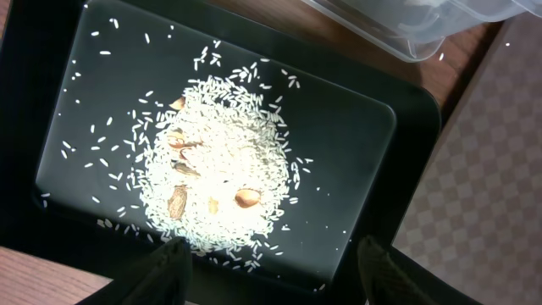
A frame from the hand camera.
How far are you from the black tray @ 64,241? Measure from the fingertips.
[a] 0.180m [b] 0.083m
a
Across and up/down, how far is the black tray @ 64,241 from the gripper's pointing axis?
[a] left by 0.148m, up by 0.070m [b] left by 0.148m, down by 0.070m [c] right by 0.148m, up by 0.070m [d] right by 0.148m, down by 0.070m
b
